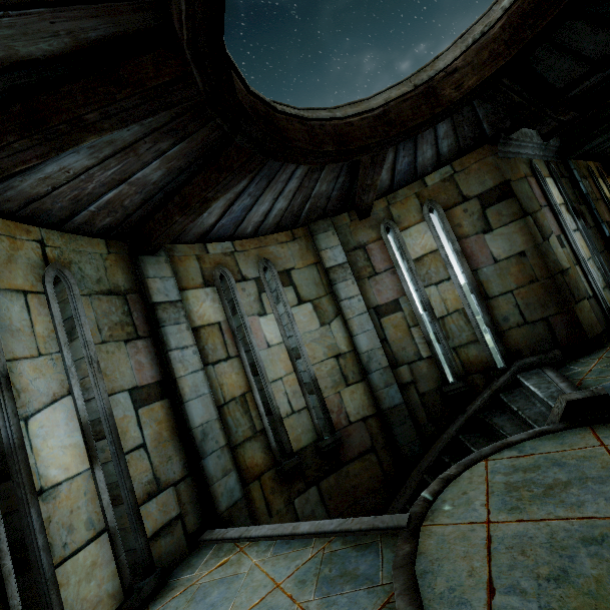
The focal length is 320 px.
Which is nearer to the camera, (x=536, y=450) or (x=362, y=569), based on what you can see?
(x=362, y=569)

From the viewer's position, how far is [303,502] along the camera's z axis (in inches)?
207

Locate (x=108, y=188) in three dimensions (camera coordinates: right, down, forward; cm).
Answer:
(-214, -127, 347)

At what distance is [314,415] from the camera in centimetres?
578

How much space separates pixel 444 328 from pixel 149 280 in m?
5.34

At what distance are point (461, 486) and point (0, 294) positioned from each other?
4.82 meters

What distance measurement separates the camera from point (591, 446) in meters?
3.05

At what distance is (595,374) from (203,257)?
629cm

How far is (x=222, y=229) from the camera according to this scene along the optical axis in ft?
17.9

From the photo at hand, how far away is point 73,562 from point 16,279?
2.69m

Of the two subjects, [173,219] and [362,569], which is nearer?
[362,569]

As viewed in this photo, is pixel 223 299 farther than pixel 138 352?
Yes

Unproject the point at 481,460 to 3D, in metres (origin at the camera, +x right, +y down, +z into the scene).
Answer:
(1.90, 1.67, 3.49)

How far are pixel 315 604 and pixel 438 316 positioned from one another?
514 centimetres

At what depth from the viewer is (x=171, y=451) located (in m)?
4.10

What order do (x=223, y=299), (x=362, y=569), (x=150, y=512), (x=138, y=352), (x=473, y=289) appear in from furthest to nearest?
1. (x=473, y=289)
2. (x=223, y=299)
3. (x=138, y=352)
4. (x=150, y=512)
5. (x=362, y=569)

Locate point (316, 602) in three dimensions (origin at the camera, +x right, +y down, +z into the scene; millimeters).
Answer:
(81, 2228, 2425)

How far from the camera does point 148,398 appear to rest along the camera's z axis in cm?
410

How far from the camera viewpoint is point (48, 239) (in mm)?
3721

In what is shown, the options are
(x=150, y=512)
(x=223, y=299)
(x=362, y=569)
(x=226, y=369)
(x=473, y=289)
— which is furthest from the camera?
(x=473, y=289)

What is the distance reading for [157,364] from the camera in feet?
14.4

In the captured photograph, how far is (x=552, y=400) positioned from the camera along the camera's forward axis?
13.7ft

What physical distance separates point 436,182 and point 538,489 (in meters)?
5.45
